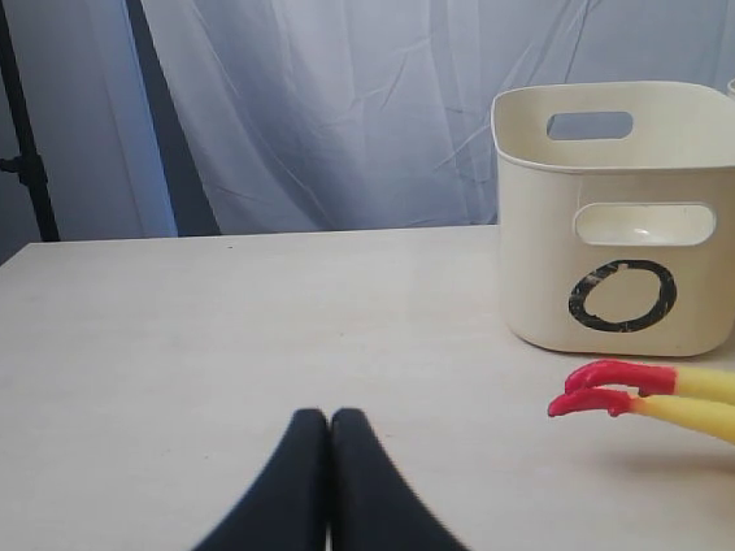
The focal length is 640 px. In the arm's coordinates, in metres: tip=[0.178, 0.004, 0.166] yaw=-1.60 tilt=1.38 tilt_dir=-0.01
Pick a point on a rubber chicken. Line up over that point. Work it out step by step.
Rubber chicken: pixel (699, 399)
Where the gripper would land: below the image
Error right in the image ≈ 0.174 m
Error up in the image ≈ 0.158 m
Image right, in the arm's axes = (cos(yaw), sin(yaw)) = (cos(-1.60), sin(-1.60)) = (-0.029, -1.000)
Image up, in the arm's axes = (-sin(yaw), cos(yaw)) = (1.000, -0.029)
Move = error right * image right + error up * image up = 0.174 * (-0.029, -1.000) + 0.158 * (1.000, -0.029) = (0.153, -0.179) m
New position = tip + move = (0.178, 0.004) + (0.153, -0.179) = (0.331, -0.175) m
Length of the move = sqrt(0.153^2 + (-0.179)^2) = 0.235 m
Lined up before the move (within 0.02 m)? 0.235 >= 0.02, so no
